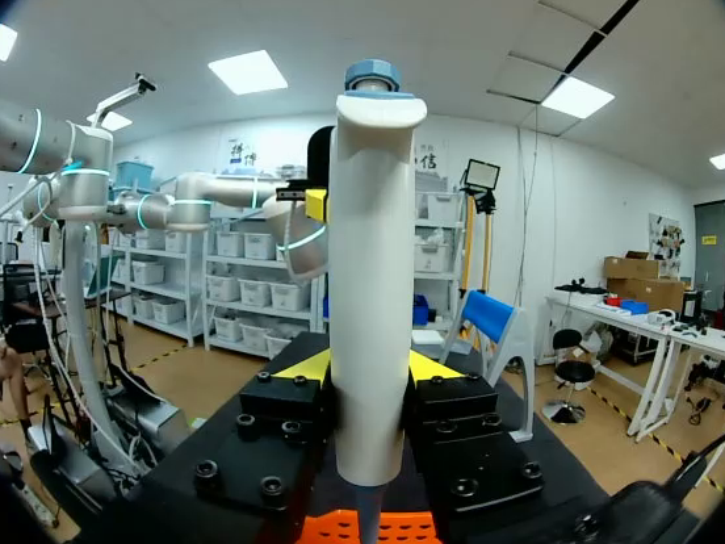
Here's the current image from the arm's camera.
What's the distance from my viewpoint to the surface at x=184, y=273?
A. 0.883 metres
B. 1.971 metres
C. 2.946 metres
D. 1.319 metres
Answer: C.
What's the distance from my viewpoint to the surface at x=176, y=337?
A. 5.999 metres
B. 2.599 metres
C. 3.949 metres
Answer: B.
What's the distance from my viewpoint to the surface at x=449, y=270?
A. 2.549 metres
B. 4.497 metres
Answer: A.
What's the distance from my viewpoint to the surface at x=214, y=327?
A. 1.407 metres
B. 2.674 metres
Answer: B.
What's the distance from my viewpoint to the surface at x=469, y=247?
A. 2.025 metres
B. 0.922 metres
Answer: A.
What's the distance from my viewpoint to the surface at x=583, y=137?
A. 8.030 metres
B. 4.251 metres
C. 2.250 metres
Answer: C.
